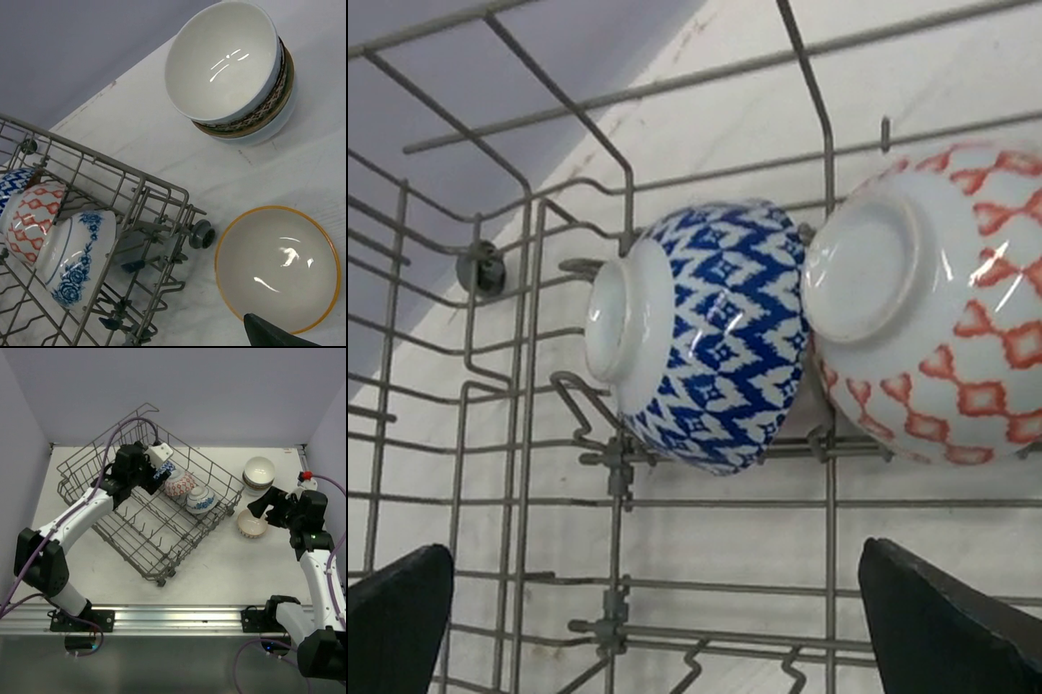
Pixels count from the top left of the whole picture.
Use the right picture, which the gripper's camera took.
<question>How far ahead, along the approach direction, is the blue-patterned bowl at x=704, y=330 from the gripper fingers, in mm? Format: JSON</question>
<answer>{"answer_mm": 106}</answer>
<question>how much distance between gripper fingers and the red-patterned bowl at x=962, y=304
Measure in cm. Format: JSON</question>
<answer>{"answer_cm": 11.7}</answer>
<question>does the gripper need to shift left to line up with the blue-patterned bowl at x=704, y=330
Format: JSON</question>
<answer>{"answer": false}</answer>
